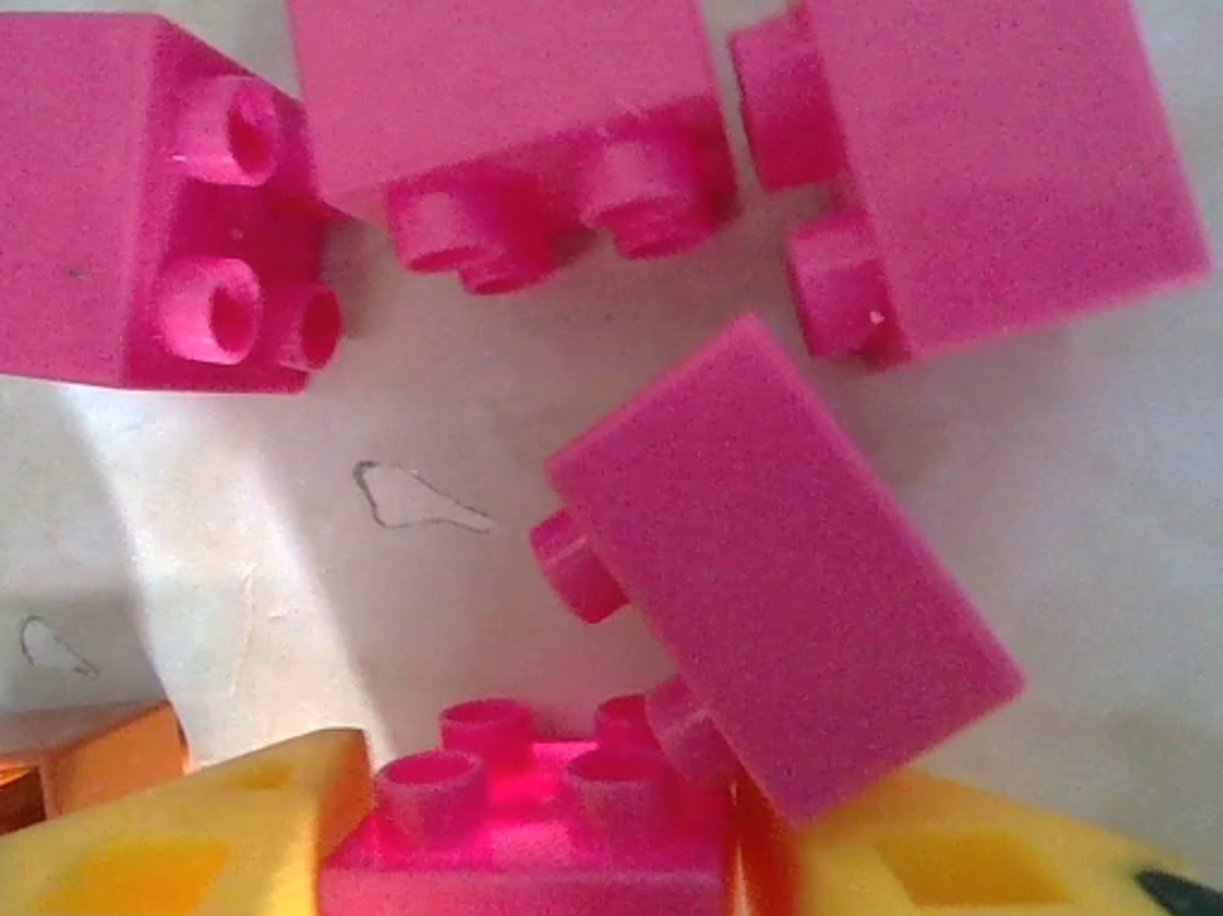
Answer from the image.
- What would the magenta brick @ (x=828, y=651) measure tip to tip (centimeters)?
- ~3 cm
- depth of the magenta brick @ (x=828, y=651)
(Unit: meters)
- ~0.06 m
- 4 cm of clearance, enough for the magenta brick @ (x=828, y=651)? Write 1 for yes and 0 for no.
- 1
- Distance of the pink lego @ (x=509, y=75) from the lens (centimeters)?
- ~7 cm
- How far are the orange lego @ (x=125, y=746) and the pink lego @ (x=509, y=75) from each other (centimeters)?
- ~8 cm
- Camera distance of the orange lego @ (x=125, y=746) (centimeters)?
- ~10 cm
